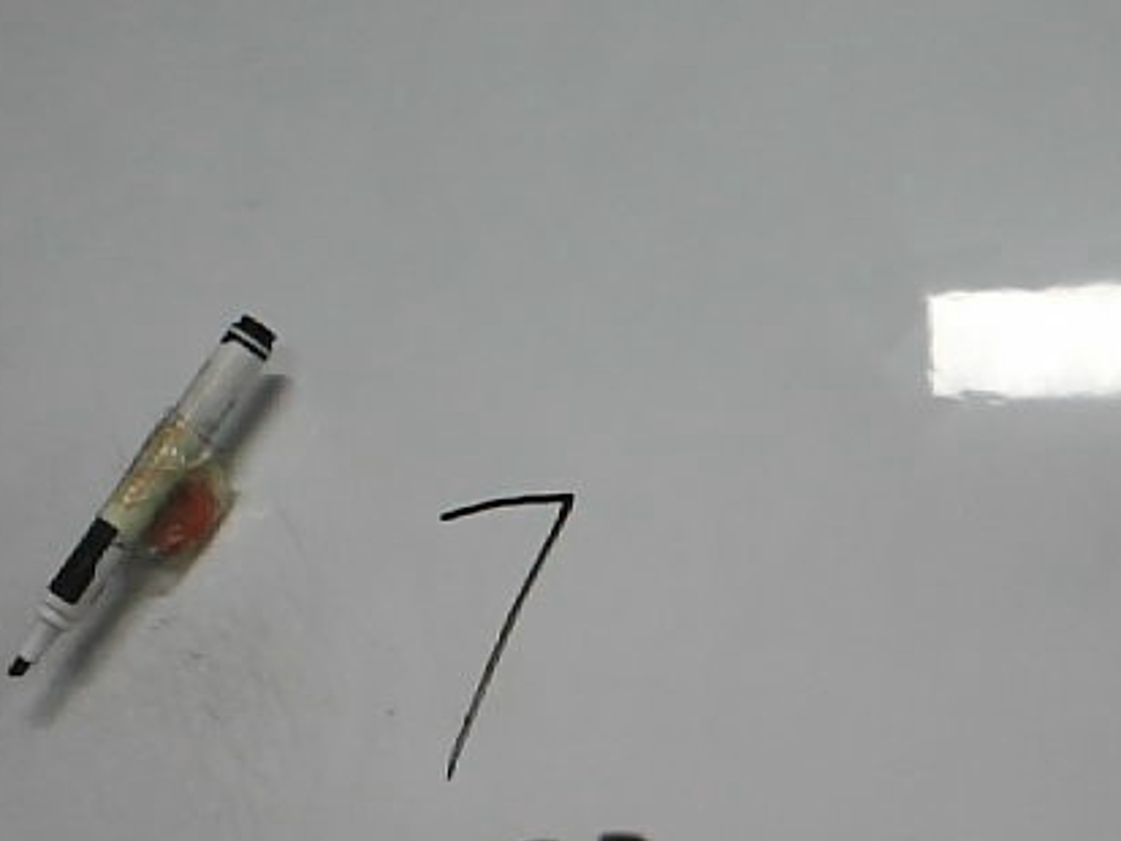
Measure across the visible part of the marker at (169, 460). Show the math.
True span ≈ 13.6 cm
Opposite edges: (13, 673), (265, 330)
Span in pixels = √((265 − 13)² + (673 − 330)²) = 426 px
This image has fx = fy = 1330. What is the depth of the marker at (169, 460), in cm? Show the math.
Depth = focal length × true span ÷ span in pixels = 1330 × 13.6 ÷ 426 = 42.5 cm
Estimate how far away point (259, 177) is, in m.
0.49
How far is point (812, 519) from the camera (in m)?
0.36
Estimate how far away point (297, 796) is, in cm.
39.7
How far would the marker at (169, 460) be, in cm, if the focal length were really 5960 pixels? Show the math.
Depth = focal length × true span ÷ span in pixels = 5960 × 13.6 ÷ 426 = 190.3 cm
